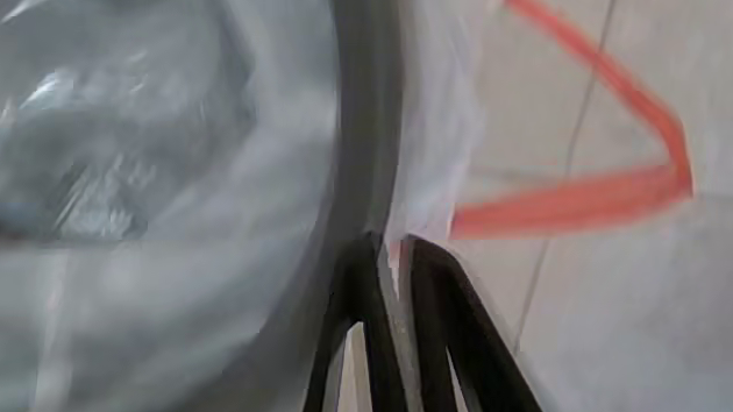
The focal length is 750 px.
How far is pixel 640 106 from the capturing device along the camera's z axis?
0.43m

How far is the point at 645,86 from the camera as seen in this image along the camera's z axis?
429 millimetres

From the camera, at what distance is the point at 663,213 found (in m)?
0.47

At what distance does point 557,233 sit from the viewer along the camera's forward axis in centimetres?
47.2

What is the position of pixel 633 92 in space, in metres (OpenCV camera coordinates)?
(0.148, -0.062, 0.430)

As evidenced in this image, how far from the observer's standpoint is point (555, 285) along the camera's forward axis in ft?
1.61

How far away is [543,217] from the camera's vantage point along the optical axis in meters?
0.47

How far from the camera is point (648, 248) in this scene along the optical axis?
479 mm

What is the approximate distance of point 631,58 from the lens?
0.42 meters

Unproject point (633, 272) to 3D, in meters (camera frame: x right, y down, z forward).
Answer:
(0.172, 0.044, 0.487)

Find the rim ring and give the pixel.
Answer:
[357, 77]
